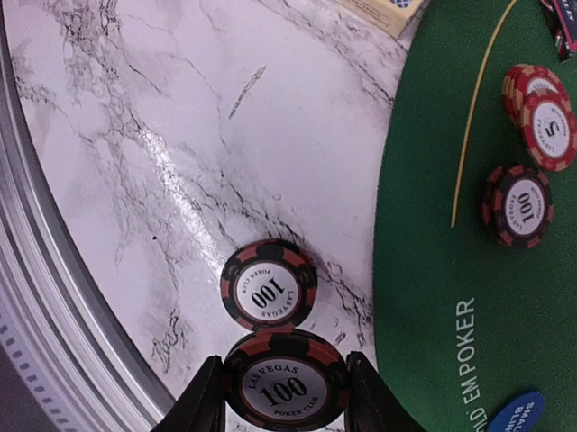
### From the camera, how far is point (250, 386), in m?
0.081 meters

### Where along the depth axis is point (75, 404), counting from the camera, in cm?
16.0 centimeters

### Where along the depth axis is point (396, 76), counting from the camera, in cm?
12.5 centimeters

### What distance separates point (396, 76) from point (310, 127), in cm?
4.7 centimeters

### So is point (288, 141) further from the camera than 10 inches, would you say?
No

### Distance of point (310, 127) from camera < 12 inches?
Yes

